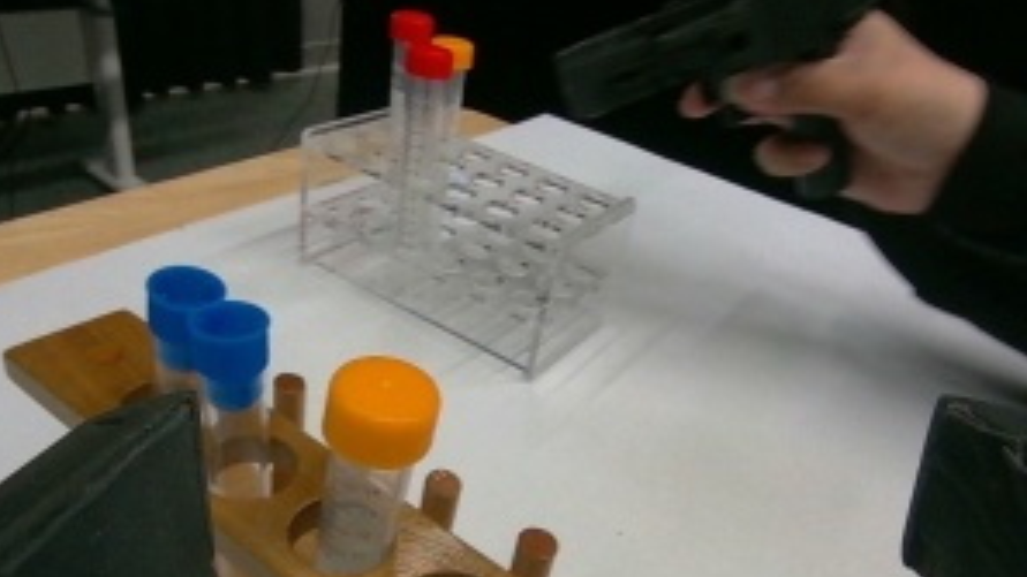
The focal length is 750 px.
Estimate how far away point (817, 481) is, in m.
0.337
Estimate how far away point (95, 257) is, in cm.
39.2
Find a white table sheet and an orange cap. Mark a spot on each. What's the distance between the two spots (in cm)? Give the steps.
White table sheet: at (710, 443), depth ≈ 34.6 cm
Orange cap: at (382, 405), depth ≈ 13.4 cm
Offset in the image plane ≈ 12.3 cm
Depth offset = 34.6 − 13.4 = 21.2 cm
Total distance = √(offset in the image plane² + depth offset²) = √(12.3² + 21.2²) = 24.5 cm
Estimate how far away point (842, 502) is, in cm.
32.8
